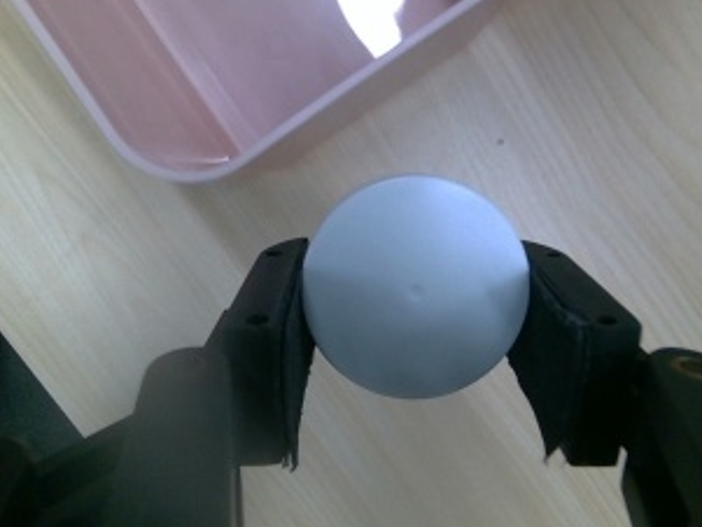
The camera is twenty-seven centimetres above the work surface.
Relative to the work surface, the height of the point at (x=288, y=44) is zero centimetres.
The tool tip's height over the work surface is sixteen centimetres.
